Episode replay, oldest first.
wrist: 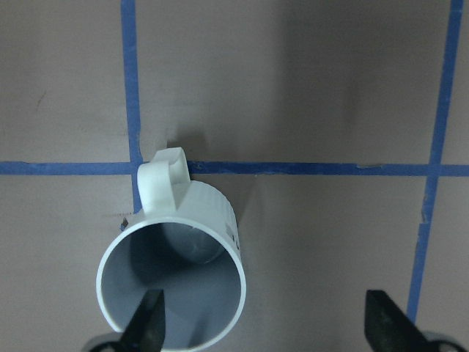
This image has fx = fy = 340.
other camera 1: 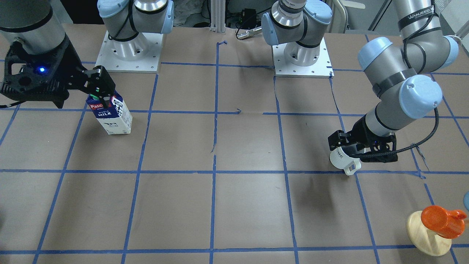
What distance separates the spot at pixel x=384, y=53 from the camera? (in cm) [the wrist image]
Roughly 24.4 cm.
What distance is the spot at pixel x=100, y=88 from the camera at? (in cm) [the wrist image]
Roughly 24.2 cm.
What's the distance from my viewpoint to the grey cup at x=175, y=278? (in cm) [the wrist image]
Roughly 26.2 cm.
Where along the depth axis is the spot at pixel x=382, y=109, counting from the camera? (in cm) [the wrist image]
Roughly 25.4 cm.
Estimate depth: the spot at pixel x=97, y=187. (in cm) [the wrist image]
Roughly 26.0 cm.
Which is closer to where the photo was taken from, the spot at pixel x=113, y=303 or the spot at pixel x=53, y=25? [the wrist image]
The spot at pixel x=113, y=303.
